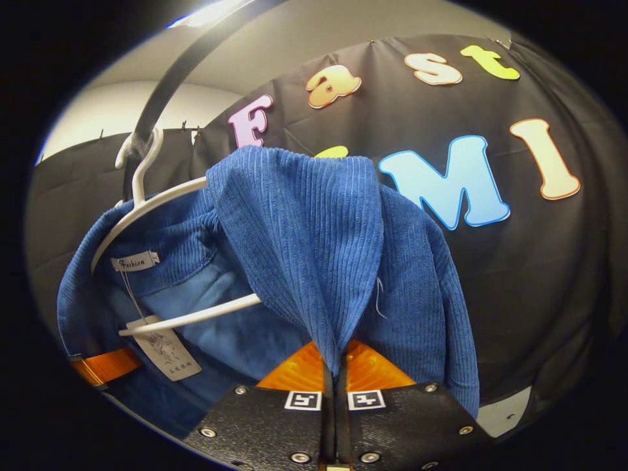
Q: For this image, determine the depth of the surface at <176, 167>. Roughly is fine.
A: about 97 cm
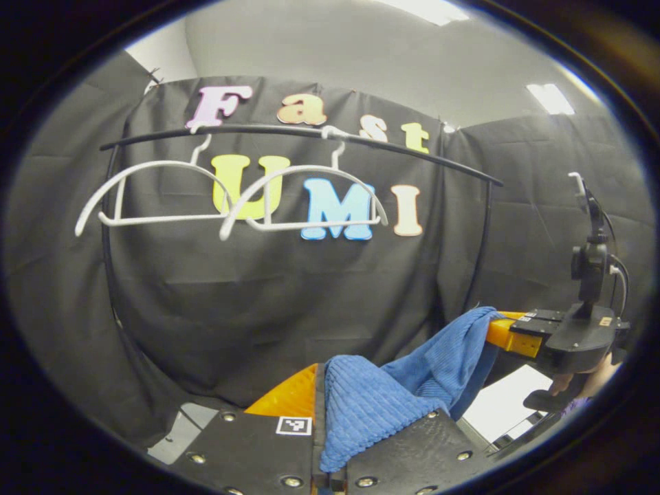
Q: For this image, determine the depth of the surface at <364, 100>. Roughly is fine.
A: about 96 cm
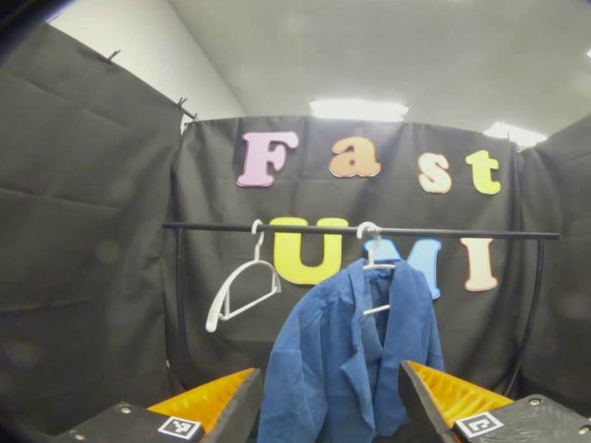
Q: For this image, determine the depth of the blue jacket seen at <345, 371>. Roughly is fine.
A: about 35 cm
